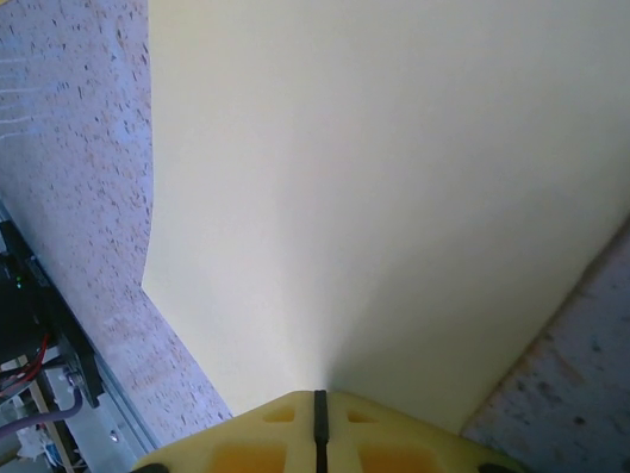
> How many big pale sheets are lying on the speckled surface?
There is one big pale sheet.
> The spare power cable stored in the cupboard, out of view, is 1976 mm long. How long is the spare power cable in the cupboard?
The spare power cable is 1976 mm long.
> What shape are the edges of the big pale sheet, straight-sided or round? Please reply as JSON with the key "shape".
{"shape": "straight-sided"}
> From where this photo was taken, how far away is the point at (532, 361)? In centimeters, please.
5.6 cm
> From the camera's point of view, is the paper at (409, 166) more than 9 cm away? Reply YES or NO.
NO
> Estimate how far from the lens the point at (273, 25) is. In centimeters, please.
7.1 cm
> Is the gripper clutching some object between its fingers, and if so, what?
No, no object is visibly gripped
